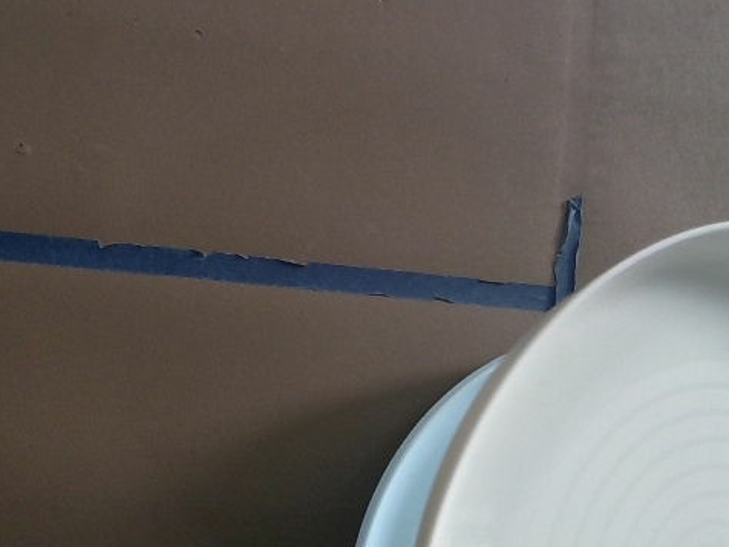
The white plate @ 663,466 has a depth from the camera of 0.184 meters.
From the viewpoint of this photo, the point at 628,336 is 0.176 meters away.
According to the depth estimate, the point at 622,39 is 0.276 meters from the camera.
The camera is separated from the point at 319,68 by 0.253 meters.
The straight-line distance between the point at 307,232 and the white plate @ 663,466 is 0.131 meters.
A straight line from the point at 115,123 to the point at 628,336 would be 0.172 meters long.
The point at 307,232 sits 0.247 meters from the camera.
